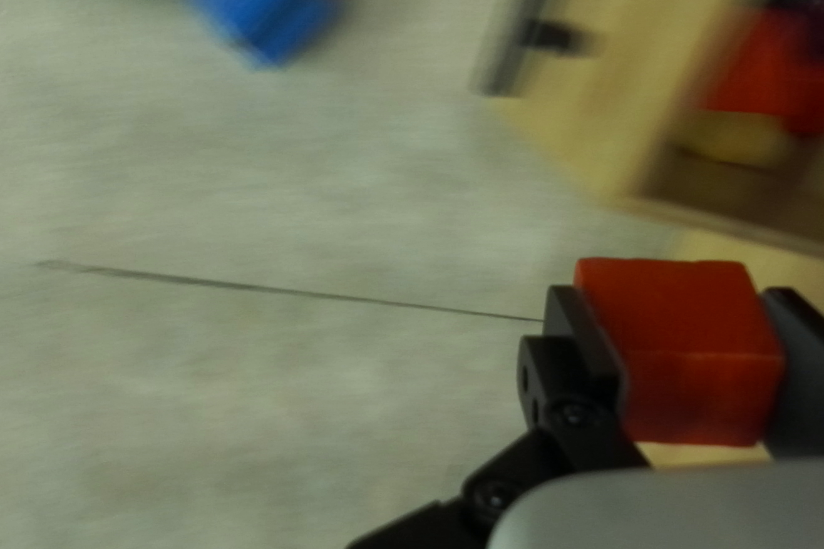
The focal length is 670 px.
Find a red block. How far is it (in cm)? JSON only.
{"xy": [680, 347], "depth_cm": 13.3}
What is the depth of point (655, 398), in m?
0.136
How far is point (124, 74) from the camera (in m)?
0.299
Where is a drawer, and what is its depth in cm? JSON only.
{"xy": [599, 107], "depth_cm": 23.4}
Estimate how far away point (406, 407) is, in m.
0.435
